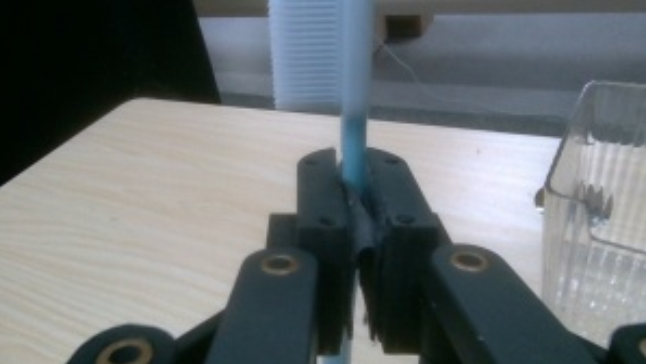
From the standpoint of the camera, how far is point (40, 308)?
35.2 centimetres

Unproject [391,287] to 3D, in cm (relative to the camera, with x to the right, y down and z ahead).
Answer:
(1.1, 1.7, 7.9)

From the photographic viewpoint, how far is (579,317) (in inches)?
9.56

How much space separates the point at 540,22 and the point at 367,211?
2.427 metres

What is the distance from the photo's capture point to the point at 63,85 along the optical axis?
51.50 inches

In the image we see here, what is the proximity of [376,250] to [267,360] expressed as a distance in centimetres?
3.3

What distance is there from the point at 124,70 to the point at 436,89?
1150mm

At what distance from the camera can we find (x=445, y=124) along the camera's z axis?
1.633 meters

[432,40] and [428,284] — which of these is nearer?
[428,284]

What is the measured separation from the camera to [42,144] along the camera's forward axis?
4.124 feet

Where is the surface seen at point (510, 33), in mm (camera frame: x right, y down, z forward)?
(850, -676, 2131)

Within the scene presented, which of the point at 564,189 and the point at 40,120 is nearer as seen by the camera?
the point at 564,189

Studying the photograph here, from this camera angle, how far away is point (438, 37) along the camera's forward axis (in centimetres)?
222.5

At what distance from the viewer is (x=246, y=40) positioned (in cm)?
266.4

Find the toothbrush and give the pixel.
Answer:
(345, 113)

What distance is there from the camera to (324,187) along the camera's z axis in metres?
0.091
